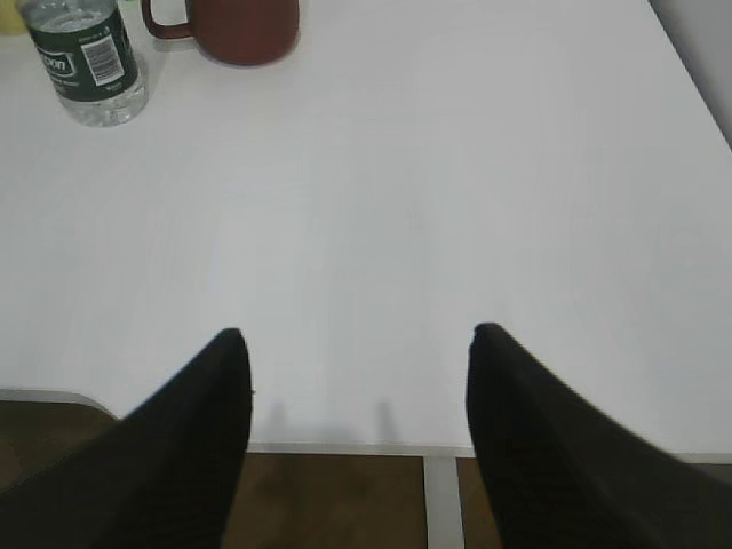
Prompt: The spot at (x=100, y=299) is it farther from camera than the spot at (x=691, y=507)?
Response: Yep

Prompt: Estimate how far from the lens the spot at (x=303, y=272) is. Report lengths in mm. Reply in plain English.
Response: Roughly 353 mm.

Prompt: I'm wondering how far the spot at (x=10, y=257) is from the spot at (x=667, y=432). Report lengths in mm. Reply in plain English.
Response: Approximately 398 mm.

